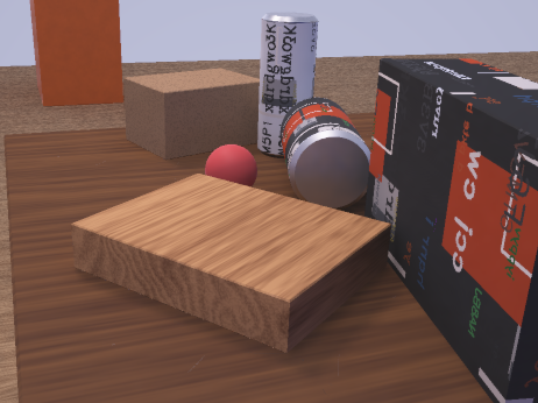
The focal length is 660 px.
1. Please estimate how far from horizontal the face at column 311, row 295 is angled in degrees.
about 89°
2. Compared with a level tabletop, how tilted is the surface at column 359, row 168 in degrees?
about 90°
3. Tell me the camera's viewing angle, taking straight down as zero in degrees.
about 69°
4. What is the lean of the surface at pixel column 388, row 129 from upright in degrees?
about 0°
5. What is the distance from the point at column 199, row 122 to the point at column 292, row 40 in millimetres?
about 119mm
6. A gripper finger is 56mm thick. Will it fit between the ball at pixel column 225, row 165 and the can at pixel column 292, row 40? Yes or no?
yes
